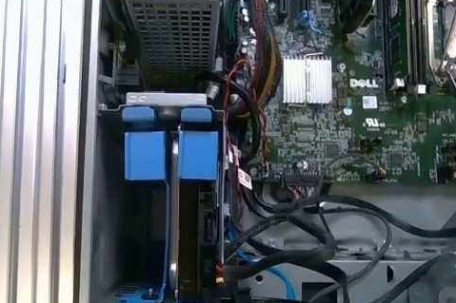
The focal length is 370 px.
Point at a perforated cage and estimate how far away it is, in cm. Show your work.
Position in the image: (178, 28)
Edge pixels: (142, 43), (215, 43)
Size in the image = 215 − 142 = 73 px
Physical size ≈ 5.0 cm
Distance from the camera = focal length × physical size / size in the image = 370 × 5.0 / 73 = 25.3 cm
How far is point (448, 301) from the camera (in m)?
0.206
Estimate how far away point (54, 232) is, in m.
0.358
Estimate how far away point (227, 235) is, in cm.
24.6
